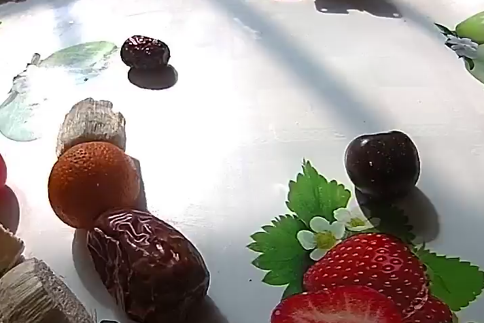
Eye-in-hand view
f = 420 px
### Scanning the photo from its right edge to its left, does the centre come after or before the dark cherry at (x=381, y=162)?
after

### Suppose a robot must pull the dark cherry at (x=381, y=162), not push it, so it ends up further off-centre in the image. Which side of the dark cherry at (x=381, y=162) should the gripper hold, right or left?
right

